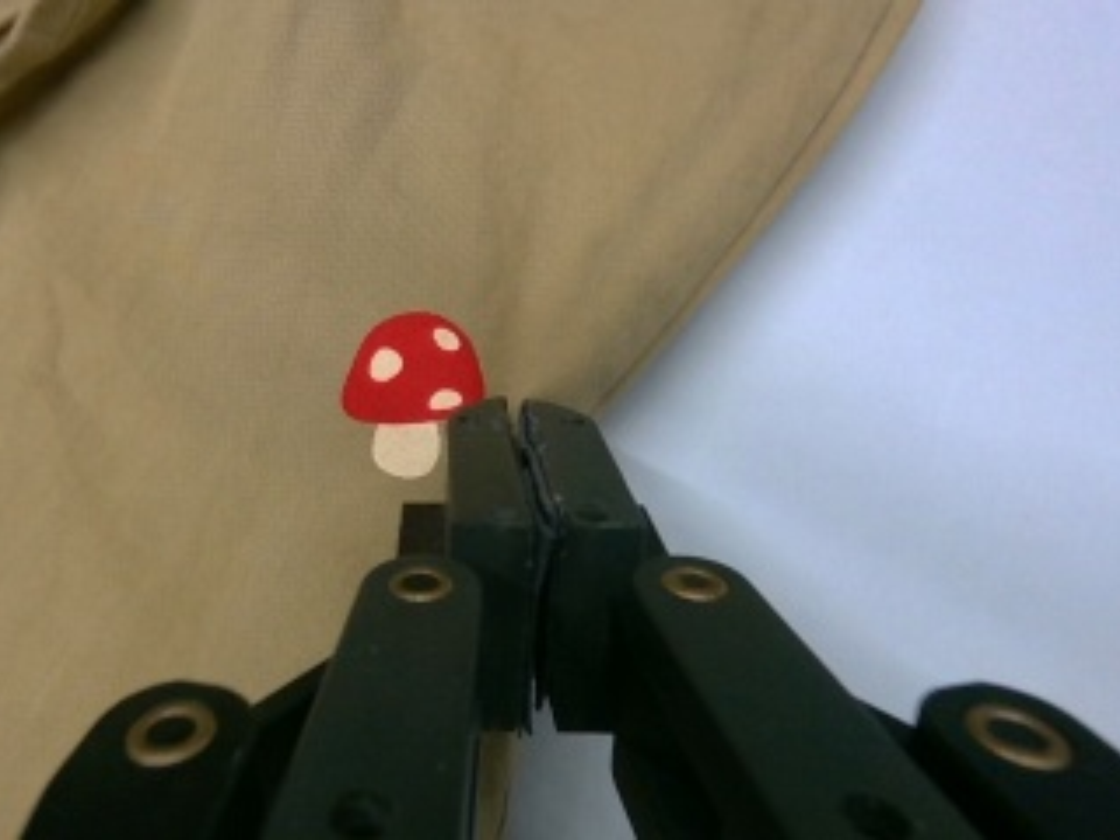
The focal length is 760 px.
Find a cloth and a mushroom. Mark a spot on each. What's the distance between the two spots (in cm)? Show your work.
Cloth: at (57, 495), depth ≈ 15.6 cm
Mushroom: at (411, 379), depth ≈ 14.2 cm
Offset across the image ≈ 7.7 cm
Depth offset = 15.6 − 14.2 = 1.4 cm
Straight-line distance = √(offset across the image² + depth offset²) = √(7.7² + 1.4²) = 7.8 cm
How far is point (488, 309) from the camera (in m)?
0.14
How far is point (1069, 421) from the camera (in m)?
0.12
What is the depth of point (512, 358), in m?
0.14
